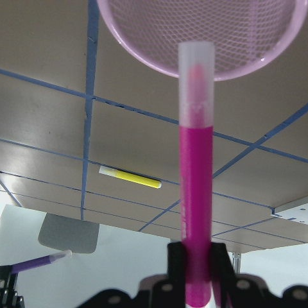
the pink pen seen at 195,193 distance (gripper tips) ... 5 cm
